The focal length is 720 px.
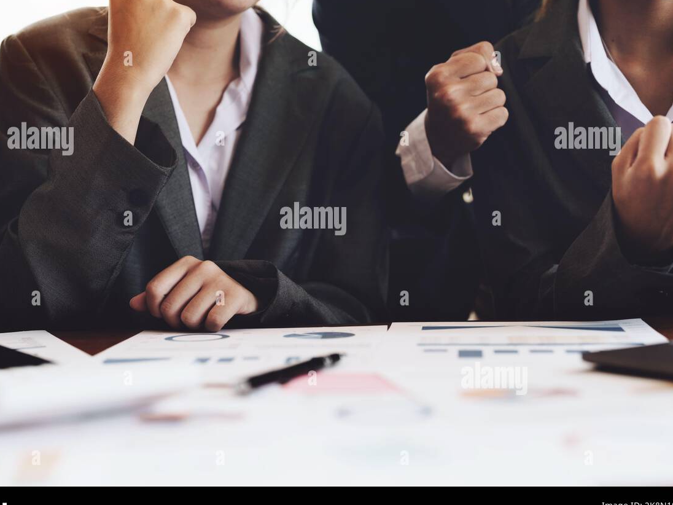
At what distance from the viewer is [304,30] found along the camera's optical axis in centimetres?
148

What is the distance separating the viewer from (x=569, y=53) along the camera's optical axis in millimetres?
1136

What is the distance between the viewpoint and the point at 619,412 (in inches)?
17.5

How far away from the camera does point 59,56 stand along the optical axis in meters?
1.06

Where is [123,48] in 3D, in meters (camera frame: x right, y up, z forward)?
(-0.26, 0.25, 0.88)

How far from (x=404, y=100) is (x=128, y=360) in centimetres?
85

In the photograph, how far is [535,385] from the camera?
20.2 inches

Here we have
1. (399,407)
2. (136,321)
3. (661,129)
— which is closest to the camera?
(399,407)

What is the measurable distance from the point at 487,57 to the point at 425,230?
0.30 metres

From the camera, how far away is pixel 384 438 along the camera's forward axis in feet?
1.31

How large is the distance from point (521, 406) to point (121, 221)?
541 millimetres

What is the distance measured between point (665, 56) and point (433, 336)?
75 centimetres

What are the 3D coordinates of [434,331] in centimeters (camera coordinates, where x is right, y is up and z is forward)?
(11, -9, 79)

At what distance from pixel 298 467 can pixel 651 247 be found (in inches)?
25.2

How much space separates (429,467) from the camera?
353 mm

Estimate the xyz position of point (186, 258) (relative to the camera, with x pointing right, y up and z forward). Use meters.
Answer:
(-0.18, -0.01, 0.87)

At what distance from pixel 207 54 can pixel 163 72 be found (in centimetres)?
31

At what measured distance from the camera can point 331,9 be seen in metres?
1.35

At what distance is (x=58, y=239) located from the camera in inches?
33.1
